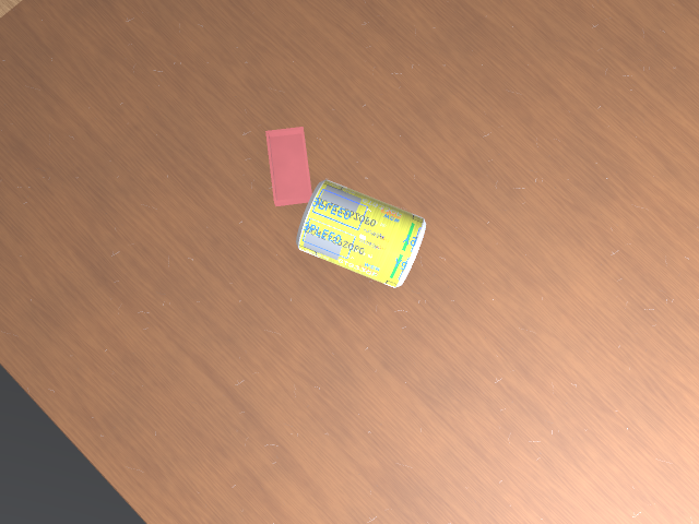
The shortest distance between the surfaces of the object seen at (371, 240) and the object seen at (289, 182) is 6 mm.
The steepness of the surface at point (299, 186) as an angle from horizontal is 0 deg.
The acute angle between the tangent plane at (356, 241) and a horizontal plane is 25 deg.
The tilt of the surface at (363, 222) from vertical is 85 deg.
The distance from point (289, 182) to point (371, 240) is 132 mm.
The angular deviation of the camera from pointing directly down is 8 deg.
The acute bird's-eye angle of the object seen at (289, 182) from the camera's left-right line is 82 deg.
